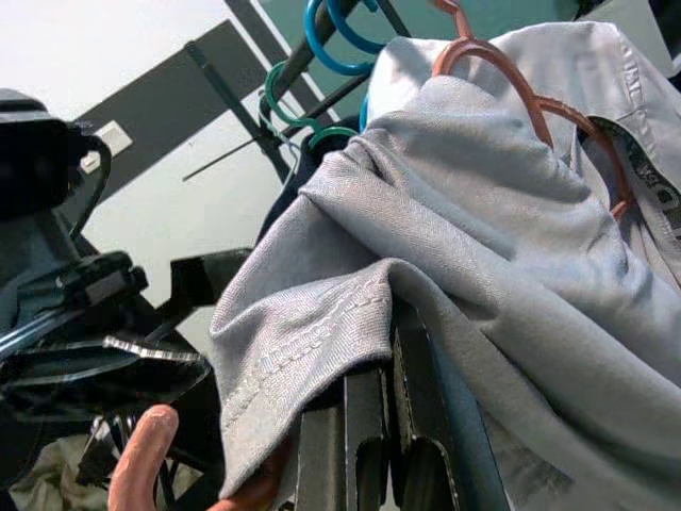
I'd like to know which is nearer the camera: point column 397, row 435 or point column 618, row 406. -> Point column 397, row 435
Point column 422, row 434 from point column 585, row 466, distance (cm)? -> Roughly 6.2 centimeters
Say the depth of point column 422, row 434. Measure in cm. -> Roughly 6.4 centimeters
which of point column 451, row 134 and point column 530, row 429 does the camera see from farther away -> Point column 451, row 134
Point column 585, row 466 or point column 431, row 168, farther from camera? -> Point column 431, row 168
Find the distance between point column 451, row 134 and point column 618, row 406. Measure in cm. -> Roughly 8.9 centimeters
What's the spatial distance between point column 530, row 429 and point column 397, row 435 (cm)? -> Roughly 4.8 centimeters
